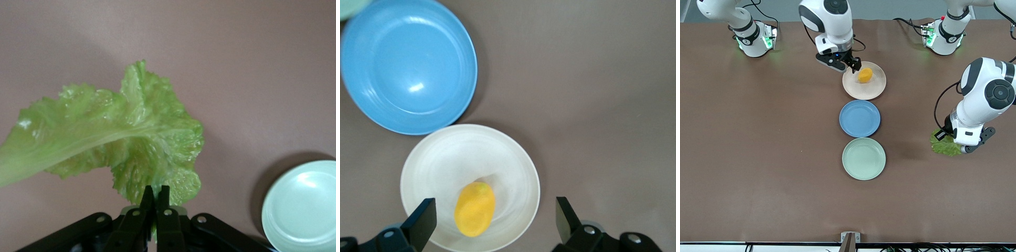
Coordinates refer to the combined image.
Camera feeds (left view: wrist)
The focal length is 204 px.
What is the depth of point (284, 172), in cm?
37.1
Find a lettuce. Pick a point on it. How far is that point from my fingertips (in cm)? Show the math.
Where the fingertips would meet: at (157, 205), depth ≈ 16.4 cm
Lettuce: at (131, 141), depth ≈ 15.7 cm
Ahead = object depth − fingertip depth = 15.7 − 16.4 = -0.7 cm
Right of the fingertips ≈ -1.9 cm
Down from the fingertips ≈ -5.2 cm
Distance = √(ahead² + right² + down²) = √((-0.7)² + (-1.9)² + (-5.2)²) = 5.6 cm
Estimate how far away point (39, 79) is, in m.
0.350
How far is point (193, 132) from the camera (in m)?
0.168
